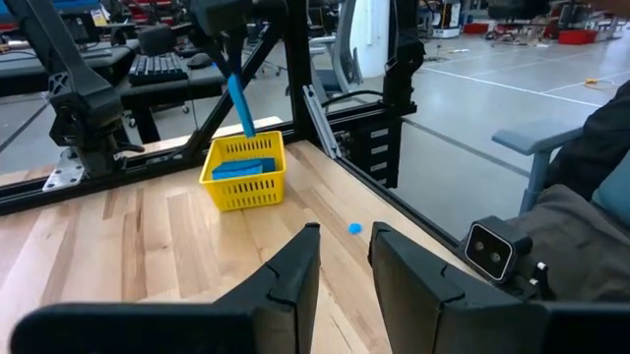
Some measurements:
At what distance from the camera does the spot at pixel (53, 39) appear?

~427 mm

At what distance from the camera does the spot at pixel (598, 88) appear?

~3449 mm

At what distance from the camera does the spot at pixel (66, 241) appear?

~407 mm

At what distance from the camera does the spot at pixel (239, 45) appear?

~417 mm

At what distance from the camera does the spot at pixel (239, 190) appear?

~421 mm

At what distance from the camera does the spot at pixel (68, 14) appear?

~973 mm

